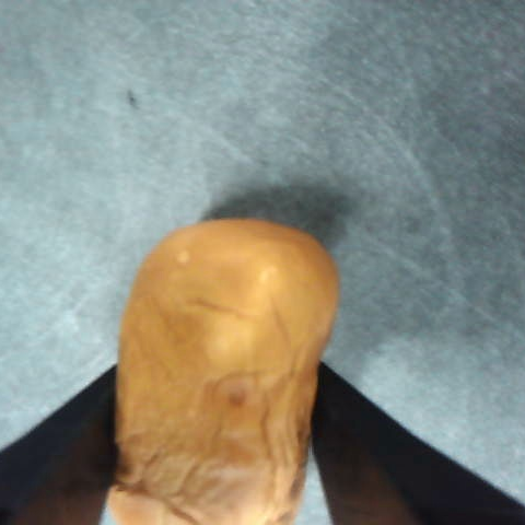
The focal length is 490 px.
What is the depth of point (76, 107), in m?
0.13
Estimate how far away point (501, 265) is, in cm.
12.4
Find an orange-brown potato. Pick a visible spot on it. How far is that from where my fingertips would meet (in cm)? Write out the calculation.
Where the fingertips would meet: pixel (216, 379), depth ≈ 12.3 cm
Orange-brown potato: pixel (229, 317), depth ≈ 9.1 cm
Forward = object depth - fingertip depth = 9.1 - 12.3 = -3.2 cm
Right of the fingertips ≈ 0.2 cm
Down from the fingertips ≈ -1.9 cm
Straight-line distance = sqrt(forward^2 + right^2 + down^2) = sqrt((-3.2)^2 + 0.2^2 + (-1.9)^2) = 3.7 cm
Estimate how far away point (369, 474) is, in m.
0.08
